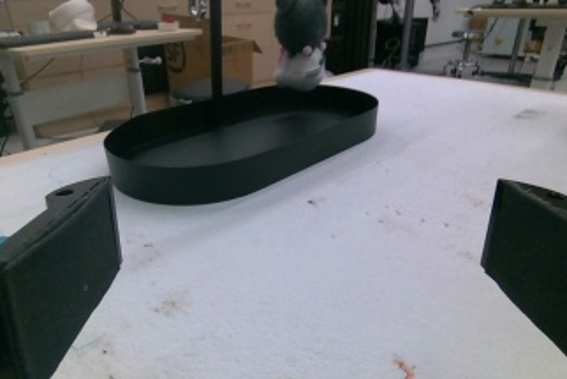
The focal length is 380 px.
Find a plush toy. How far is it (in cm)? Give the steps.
Location: (301, 7)
Edges: (275, 29), (326, 29)
Span in the image = 326 - 275 = 51 px
Actual span ~ 5.7 cm
Depth = focal length * actual span / span in the image = 380 * 5.7 / 51 = 42.5 cm
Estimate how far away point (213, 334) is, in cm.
17.1
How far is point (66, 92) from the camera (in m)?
1.750
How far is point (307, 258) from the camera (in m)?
0.218
